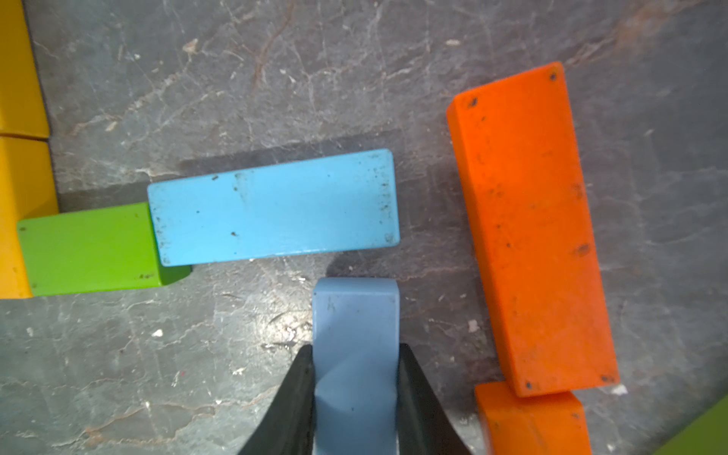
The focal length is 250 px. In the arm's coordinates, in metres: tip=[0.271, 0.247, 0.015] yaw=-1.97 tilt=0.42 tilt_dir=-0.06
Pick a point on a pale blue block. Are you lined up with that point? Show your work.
Pale blue block: at (355, 311)
Going straight down, the gripper lands at: (359, 365)
Error right in the picture ≈ 0.000 m
Error up in the picture ≈ 0.023 m
Picture right, in the arm's axes = (cos(yaw), sin(yaw)) = (cos(-1.97), sin(-1.97)) = (-0.389, -0.921)
Picture up, in the arm's axes = (-sin(yaw), cos(yaw)) = (0.921, -0.389)
Move = error right × picture right + error up × picture up = 0.000 × (-0.389, -0.921) + 0.023 × (0.921, -0.389) = (0.021, -0.009) m
Goal = tip + move = (0.271, 0.247) + (0.021, -0.009) = (0.292, 0.238) m
Length of the move = √(0.021² + (-0.009)²) = 0.023 m
Lined up (within 0.02 m)? 0.023 ≥ 0.02, so no
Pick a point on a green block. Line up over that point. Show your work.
Green block: at (90, 248)
Going straight down, the gripper lands at: (359, 365)
Error right in the picture ≈ -0.102 m
Error up in the picture ≈ 0.038 m
Picture right, in the arm's axes = (cos(yaw), sin(yaw)) = (cos(-1.97), sin(-1.97)) = (-0.389, -0.921)
Picture up, in the arm's axes = (-sin(yaw), cos(yaw)) = (0.921, -0.389)
Move = error right × picture right + error up × picture up = -0.102 × (-0.389, -0.921) + 0.038 × (0.921, -0.389) = (0.075, 0.079) m
Goal = tip + move = (0.271, 0.247) + (0.075, 0.079) = (0.346, 0.326) m
Length of the move = √(0.075² + 0.079²) = 0.109 m
Already lined up (within 0.02 m)? 0.109 ≥ 0.02, so no
